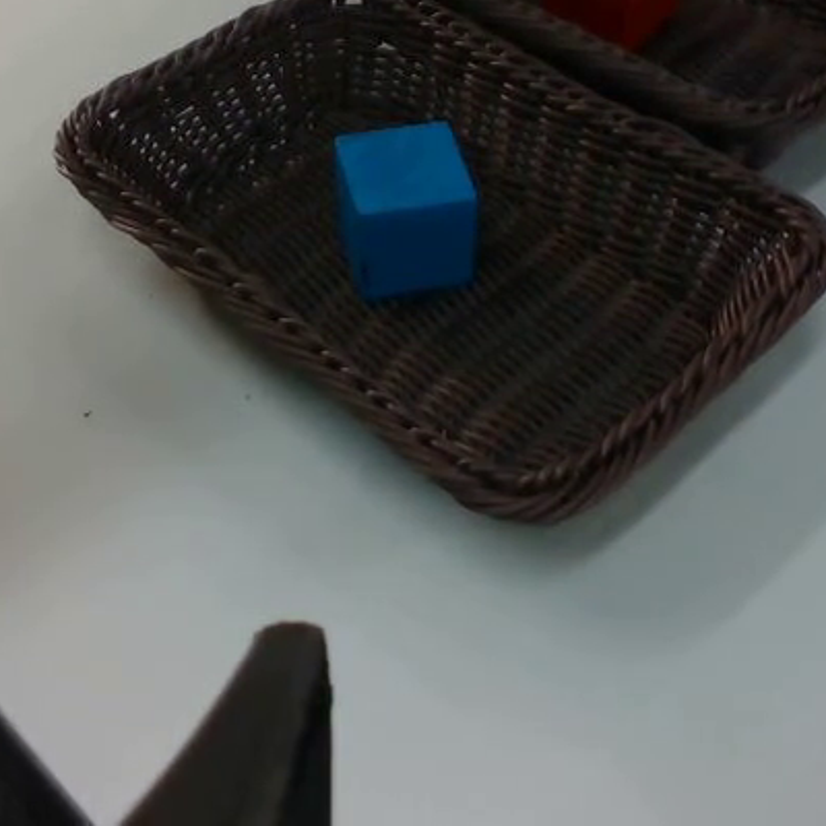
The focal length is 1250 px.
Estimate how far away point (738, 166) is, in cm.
50.3
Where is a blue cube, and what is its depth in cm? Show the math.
Position in the image: (403, 207)
Edge pixels: (396, 128), (420, 294)
Size in the image = √((420 − 396)² + (294 − 128)²) = 168 px
Physical size ≈ 7.0 cm
Distance from the camera = focal length × physical size ÷ size in the image = 1250 × 7.0 ÷ 168 = 52.1 cm
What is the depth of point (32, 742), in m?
0.419
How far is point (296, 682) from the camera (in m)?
0.101
